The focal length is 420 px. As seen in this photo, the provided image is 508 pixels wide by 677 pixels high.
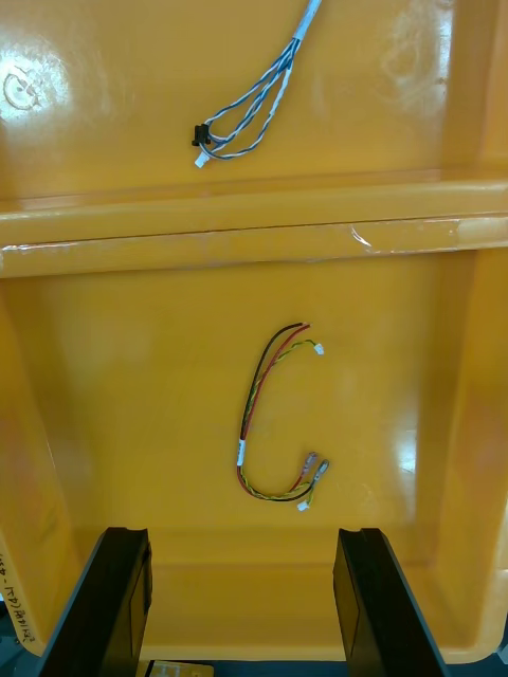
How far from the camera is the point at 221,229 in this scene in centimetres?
19.1

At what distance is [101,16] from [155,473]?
0.965 ft

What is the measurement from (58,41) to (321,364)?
24.2cm

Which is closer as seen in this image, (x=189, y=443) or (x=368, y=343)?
(x=368, y=343)

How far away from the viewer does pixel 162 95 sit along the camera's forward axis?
0.229 m

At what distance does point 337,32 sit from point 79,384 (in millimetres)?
267

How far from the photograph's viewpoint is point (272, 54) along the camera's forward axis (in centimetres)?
22.0

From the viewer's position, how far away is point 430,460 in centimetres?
30.9

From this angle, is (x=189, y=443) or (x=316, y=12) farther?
(x=189, y=443)

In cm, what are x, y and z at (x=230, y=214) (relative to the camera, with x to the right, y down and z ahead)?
(-0.7, -5.6, 18.9)

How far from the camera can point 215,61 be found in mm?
222

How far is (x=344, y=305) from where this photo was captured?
0.881 feet

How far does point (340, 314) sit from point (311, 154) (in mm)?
98

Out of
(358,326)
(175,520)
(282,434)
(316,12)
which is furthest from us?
(175,520)

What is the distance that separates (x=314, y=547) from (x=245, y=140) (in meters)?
0.310

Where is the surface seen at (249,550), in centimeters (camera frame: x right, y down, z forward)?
(0.4, 17.8, 34.8)

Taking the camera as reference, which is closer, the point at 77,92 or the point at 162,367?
the point at 77,92

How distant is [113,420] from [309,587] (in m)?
0.207

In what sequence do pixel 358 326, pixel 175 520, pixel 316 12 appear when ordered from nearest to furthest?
1. pixel 316 12
2. pixel 358 326
3. pixel 175 520

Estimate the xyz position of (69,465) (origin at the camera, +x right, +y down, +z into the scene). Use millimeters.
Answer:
(-138, 100, 325)

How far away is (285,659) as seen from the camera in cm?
29.7

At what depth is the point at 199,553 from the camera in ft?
1.155

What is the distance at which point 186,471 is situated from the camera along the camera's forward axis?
0.321 metres
